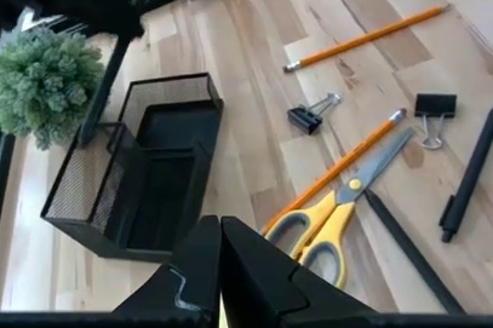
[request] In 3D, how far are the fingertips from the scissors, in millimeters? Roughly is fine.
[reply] I estimate 258 millimeters.
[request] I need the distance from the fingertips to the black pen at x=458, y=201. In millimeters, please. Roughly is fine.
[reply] Close to 288 millimeters.
